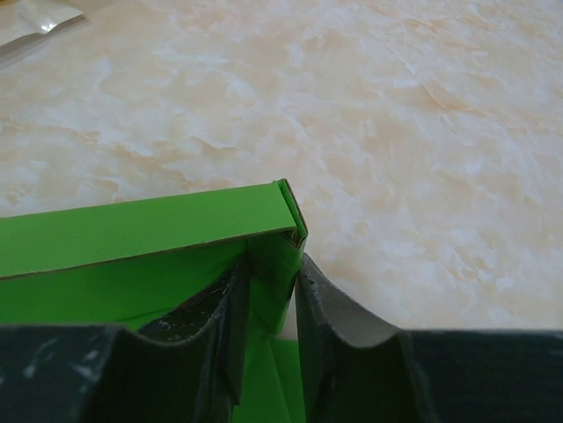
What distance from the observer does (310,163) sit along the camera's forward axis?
0.22 meters

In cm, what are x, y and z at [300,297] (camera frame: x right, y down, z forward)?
(0.7, 2.9, 12.1)

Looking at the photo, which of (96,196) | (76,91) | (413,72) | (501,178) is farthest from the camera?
(413,72)

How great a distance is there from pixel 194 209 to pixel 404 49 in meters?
0.26

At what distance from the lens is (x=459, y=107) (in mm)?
267

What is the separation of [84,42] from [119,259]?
0.20 metres

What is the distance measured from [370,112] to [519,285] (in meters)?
0.15

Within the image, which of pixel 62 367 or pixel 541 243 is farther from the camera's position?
pixel 541 243

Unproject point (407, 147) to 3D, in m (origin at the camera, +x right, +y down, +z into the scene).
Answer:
(0.088, -0.046, 0.238)

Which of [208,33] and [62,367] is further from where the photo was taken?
[208,33]

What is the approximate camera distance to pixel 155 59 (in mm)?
232

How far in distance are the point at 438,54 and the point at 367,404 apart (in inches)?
12.51

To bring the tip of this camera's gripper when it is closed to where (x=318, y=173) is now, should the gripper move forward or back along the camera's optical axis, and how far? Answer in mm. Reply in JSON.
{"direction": "forward", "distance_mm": 67}

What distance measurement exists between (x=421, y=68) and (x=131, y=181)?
240 mm

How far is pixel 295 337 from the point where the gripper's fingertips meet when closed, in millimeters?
46

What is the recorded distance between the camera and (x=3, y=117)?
19.4 cm

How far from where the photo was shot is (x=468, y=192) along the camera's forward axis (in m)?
0.23

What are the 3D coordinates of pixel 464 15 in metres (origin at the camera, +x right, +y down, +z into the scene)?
(0.175, -0.191, 0.327)

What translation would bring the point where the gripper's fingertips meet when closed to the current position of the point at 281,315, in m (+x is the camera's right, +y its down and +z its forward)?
(0.004, 0.022, -0.003)

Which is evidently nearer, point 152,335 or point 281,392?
point 152,335

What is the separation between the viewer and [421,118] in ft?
0.83

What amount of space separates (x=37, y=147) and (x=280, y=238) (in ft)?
0.52

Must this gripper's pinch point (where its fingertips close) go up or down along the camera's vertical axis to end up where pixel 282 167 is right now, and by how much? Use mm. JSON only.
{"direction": "up", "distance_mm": 49}

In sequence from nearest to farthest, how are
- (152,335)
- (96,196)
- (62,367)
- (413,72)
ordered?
(62,367), (152,335), (96,196), (413,72)

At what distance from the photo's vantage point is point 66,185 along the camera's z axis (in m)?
0.18

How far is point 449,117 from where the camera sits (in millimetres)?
260

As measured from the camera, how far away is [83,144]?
0.20m
